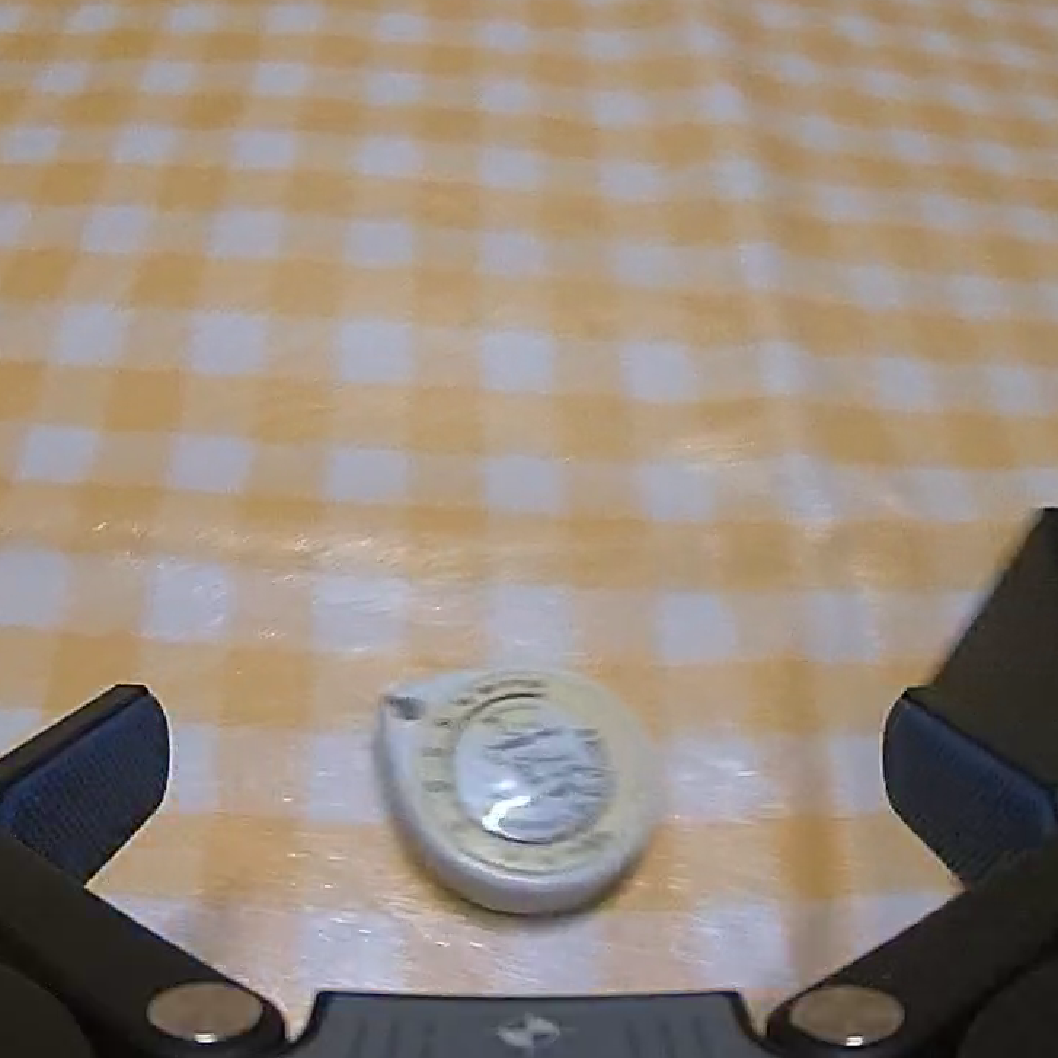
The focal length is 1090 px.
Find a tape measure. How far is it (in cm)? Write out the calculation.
Position in the image: (515, 777)
Endpoints: (387, 793), (655, 793)
Span in the image = 655 - 387 = 268 px
True span ~ 5.3 cm
Distance = focal length * true span / span in the image = 1090 * 5.3 / 268 = 21.6 cm
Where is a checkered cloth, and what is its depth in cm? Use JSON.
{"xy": [256, 265], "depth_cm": 30.1}
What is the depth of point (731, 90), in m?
0.378
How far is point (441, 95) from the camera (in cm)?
36.0
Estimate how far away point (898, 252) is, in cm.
34.4
